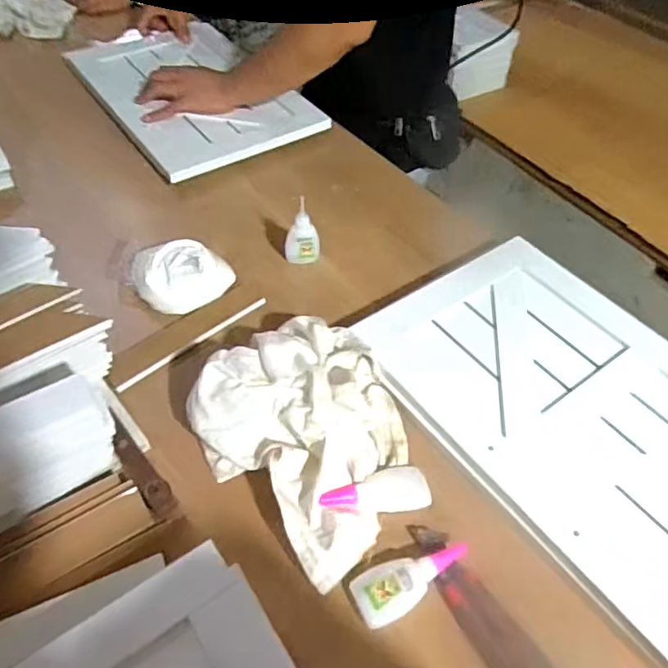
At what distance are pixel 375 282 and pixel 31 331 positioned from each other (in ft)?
1.256

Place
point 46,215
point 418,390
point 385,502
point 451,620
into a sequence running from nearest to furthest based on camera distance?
point 451,620, point 385,502, point 418,390, point 46,215

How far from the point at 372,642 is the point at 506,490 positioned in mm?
164

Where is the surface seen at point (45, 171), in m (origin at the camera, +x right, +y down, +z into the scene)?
(-0.376, -0.212, 0.720)

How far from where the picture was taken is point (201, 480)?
499 mm

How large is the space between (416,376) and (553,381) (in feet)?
0.453

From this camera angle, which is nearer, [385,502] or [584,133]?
[385,502]

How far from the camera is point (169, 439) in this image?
528mm

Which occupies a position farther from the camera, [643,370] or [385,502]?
[643,370]

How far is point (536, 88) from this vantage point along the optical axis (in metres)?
2.379

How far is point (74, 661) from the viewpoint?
37.4 centimetres

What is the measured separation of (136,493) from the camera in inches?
18.74

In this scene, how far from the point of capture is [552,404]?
1.770 feet

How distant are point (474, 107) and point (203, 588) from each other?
2.532 meters

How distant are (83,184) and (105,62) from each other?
345 mm

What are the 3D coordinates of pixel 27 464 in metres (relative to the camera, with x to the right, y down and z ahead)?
(-0.232, 0.099, 0.418)

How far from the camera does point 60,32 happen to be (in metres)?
1.030

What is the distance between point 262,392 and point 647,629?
1.147ft

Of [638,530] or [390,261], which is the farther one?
[390,261]

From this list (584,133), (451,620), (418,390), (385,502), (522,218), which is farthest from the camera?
(584,133)

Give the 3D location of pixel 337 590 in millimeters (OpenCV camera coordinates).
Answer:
(3, 210, 452)

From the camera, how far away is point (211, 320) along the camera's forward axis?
0.627 meters

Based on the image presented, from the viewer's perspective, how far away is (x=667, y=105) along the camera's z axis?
2194 mm
